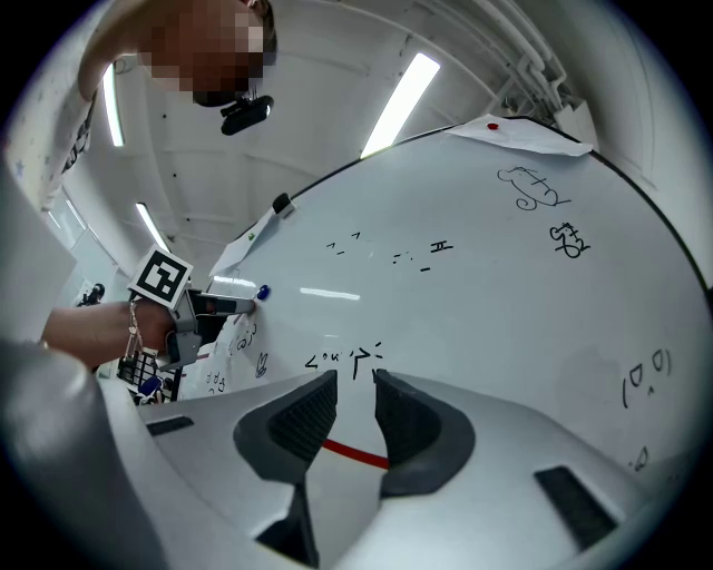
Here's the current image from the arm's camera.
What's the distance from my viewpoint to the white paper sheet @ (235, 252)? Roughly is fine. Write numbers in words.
Five hundred twenty-three millimetres.
